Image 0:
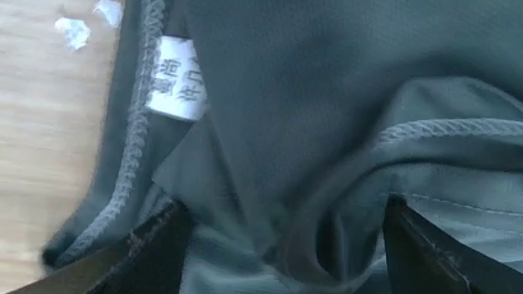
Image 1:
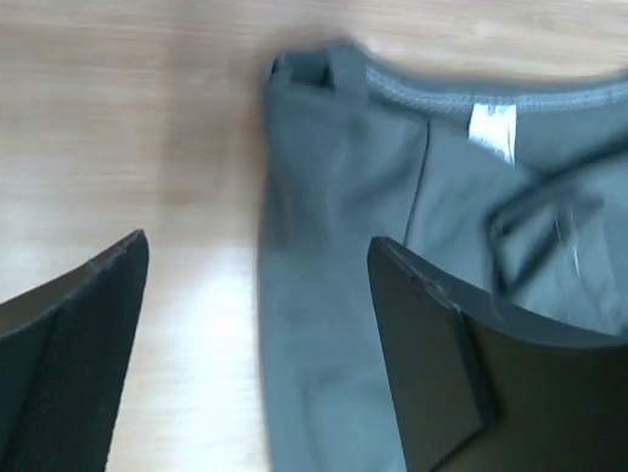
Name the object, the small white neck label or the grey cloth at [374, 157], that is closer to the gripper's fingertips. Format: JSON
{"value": "grey cloth"}
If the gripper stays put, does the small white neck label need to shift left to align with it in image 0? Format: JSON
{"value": false}
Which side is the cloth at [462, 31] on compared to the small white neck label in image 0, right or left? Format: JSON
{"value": "right"}
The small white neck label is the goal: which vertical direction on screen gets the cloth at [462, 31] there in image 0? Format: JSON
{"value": "down"}
